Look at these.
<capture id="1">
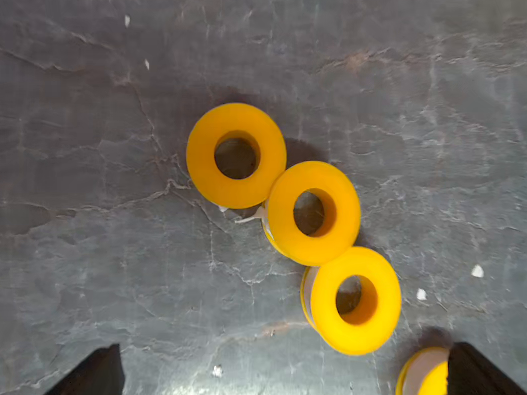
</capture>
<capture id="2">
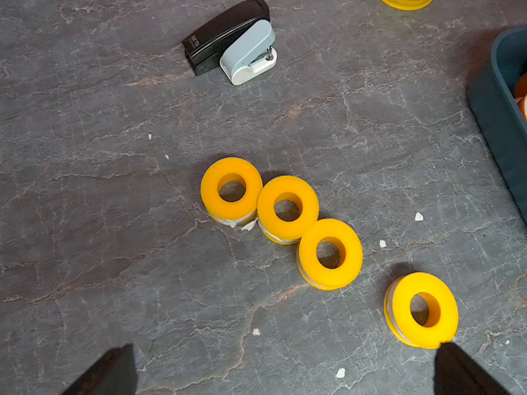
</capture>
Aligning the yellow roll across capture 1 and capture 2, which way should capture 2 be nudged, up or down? up
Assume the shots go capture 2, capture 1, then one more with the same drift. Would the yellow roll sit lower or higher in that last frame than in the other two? higher
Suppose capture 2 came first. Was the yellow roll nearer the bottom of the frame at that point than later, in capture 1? yes
